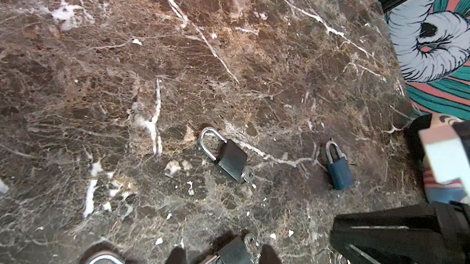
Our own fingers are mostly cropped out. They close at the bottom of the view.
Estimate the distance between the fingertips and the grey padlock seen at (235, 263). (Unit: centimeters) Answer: 17.8cm.
